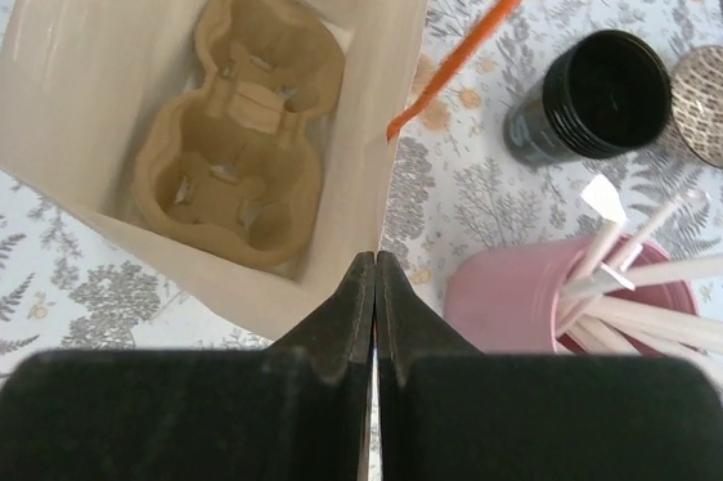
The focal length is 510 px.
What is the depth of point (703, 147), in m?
0.49
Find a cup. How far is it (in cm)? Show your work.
Pixel: (600, 106)
Edge pixels: (503, 130), (666, 73)
Span in pixels = √((666 - 503)² + (130 - 73)²) = 173 px
Actual span ≈ 13.1 cm
Depth = focal length · actual span / span in pixels = 510 · 13.1 / 173 = 38.6 cm
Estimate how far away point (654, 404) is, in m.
0.03
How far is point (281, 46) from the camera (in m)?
0.28
